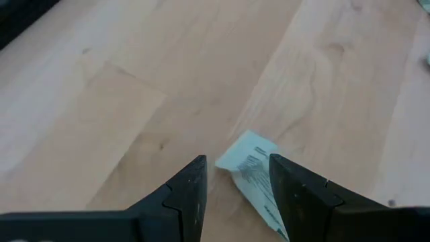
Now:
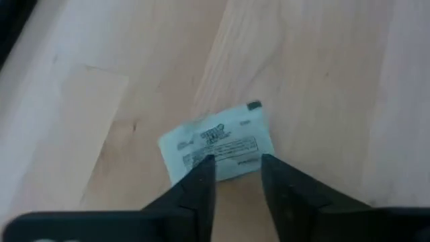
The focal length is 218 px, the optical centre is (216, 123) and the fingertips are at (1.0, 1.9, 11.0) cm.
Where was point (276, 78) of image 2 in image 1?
[302, 138]
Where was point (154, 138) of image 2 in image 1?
[180, 162]
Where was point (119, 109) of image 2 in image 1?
[148, 125]
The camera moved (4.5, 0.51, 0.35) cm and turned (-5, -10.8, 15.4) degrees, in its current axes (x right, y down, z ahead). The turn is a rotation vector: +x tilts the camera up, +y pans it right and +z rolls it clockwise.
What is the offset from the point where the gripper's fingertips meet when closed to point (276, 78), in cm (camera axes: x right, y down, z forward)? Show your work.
In image 1: (302, 138)
Lens distortion: small
Without the rotation = (302, 138) rotated by (5, 10.8, -15.4) degrees = (352, 88)
Shift in x = 352 - 276 = 76 px
Pixels from centre = 352 - 216 = 136 px
Depth = (focal length * move right - pixels from centre * move ahead) / shift = (218 * 4.5 - 136 * 0.35) / 76 = (981 - 47.6) / 76 = 933.4 / 76 = 12.3 cm
Right of the camera = (x - centre x) * depth / focal length = (276 - 216) * 12.3 / 218 = 3.4 cm
Down from the camera = (y - centre y) * depth / focal length = (78 - 123) * 12.3 / 218 = -2.5 cm
Offset = (right, down, depth) - fingertips = (3.4, -2.5, 12.3) - (1.0, 1.9, 11.0) = (2.4, -4.4, 1.3) cm
Would closing now pinch that exact spot? no
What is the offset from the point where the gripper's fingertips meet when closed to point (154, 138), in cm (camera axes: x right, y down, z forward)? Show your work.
In image 1: (180, 162)
Lens distortion: small
Without the rotation = (180, 162) rotated by (5, 10.8, -15.4) degrees = (230, 145)
Shift in x = 230 - 154 = 76 px
Pixels from centre = 230 - 216 = 14 px
Depth = (focal length * move right - pixels from centre * move ahead) / shift = (218 * 4.5 - 14 * 0.35) / 76 = (981 - 4.9) / 76 = 976.1 / 76 = 12.8 cm
Right of the camera = (x - centre x) * depth / focal length = (154 - 216) * 12.8 / 218 = -3.6 cm
Down from the camera = (y - centre y) * depth / focal length = (138 - 123) * 12.8 / 218 = 0.9 cm
Offset = (right, down, depth) - fingertips = (-3.6, 0.9, 12.8) - (1.0, 1.9, 11.0) = (-4.6, -1.0, 1.8) cm
Would closing now pinch that exact spot? no
